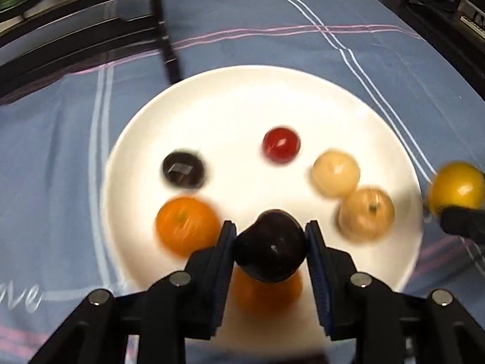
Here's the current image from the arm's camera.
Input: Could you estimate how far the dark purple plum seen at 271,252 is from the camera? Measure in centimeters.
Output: 11 cm
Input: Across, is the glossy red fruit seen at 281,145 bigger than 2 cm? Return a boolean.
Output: true
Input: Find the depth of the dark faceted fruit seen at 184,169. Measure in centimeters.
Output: 20 cm
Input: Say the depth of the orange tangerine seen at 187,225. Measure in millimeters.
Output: 162 mm
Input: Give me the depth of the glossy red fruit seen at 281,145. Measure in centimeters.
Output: 22 cm
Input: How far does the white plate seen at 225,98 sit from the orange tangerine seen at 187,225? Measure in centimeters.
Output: 14 cm
